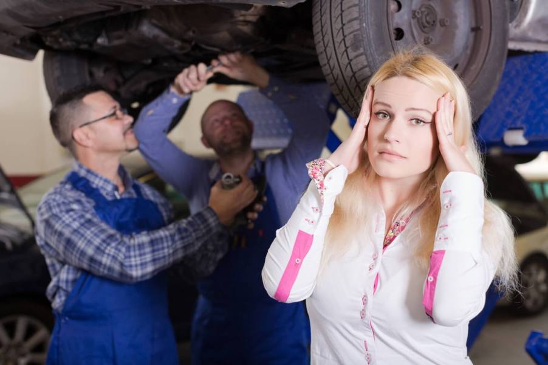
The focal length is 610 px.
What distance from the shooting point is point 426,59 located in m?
1.24

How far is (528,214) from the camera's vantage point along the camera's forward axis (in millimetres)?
4434

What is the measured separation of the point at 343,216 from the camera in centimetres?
131

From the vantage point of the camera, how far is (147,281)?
2150mm

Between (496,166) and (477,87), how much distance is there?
2.72 m

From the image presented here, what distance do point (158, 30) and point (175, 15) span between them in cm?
12

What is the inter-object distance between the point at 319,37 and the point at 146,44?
30.0 inches

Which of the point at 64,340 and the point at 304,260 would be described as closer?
the point at 304,260

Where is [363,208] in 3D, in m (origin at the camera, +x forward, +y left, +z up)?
(1.30, -0.19, -0.06)

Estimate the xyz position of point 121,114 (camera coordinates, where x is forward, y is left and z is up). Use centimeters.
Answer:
(219, 55, 24)

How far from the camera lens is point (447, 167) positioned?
118cm

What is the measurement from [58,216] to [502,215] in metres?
1.35

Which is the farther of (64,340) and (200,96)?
(200,96)

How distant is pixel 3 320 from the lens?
131 inches

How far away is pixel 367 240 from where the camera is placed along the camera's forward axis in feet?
4.13

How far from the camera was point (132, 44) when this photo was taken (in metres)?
2.15

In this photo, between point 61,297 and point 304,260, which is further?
point 61,297

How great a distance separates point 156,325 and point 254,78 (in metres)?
0.93

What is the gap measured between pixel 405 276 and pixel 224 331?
4.34 ft

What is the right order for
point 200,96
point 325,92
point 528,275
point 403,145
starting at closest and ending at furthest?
1. point 403,145
2. point 325,92
3. point 528,275
4. point 200,96

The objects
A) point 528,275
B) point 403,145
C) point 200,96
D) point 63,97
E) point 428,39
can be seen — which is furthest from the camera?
point 200,96

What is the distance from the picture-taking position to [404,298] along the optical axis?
3.87 feet

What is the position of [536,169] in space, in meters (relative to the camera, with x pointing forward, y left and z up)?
(7.66, -3.31, 0.16)
